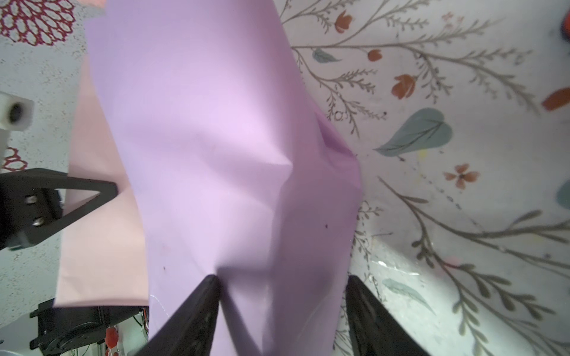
pixel (x=359, y=289) depth from viewpoint: 82 millimetres
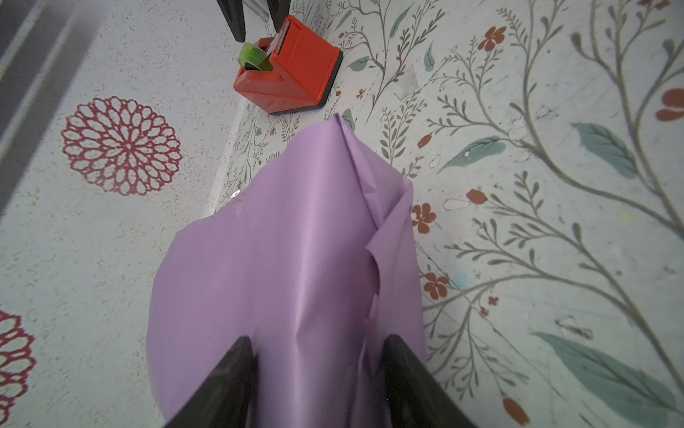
pixel (x=249, y=61) depth from viewpoint: 285 millimetres
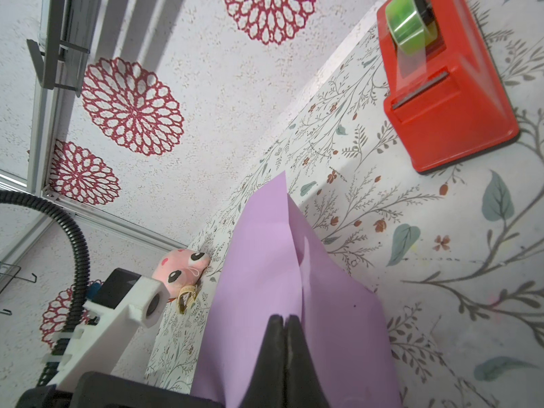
pixel (x=393, y=232) depth from viewpoint: 176 millimetres
